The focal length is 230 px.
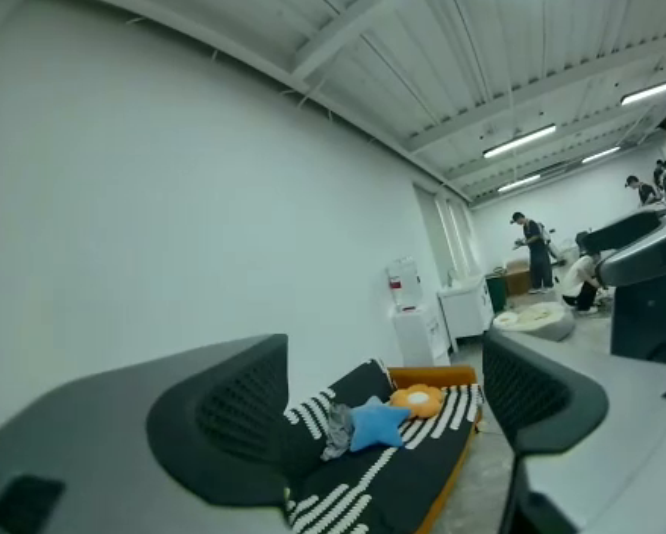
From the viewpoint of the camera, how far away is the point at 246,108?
134.0 cm

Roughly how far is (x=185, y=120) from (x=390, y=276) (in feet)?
6.326

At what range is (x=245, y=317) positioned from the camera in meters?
1.178

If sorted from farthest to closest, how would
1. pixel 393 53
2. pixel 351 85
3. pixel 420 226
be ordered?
pixel 420 226, pixel 351 85, pixel 393 53

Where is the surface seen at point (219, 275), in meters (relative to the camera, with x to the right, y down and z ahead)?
(-0.556, 0.052, 1.129)

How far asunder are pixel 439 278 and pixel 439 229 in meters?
0.882

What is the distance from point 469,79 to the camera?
153.3 centimetres

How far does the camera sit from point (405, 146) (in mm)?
2601

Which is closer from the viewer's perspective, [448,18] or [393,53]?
[448,18]

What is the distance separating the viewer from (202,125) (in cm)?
113.0

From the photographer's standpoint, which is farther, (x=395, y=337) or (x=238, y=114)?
(x=395, y=337)

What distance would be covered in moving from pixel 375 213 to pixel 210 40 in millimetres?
1946

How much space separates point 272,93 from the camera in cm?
150.7

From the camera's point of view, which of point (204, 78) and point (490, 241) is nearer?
point (204, 78)

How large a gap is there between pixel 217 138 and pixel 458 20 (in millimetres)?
1996

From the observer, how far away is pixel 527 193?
371.2 cm

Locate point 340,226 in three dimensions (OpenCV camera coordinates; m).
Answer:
(0.053, -0.312, 1.787)

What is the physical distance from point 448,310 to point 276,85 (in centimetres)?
298.1

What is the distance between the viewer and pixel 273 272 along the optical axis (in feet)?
4.389

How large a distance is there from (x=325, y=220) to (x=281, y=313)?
0.737 meters

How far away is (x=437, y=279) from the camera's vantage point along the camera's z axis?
281.8 cm

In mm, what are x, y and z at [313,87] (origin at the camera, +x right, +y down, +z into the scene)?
(-235, -1435, 1547)

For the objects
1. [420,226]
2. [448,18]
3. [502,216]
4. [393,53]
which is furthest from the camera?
[502,216]
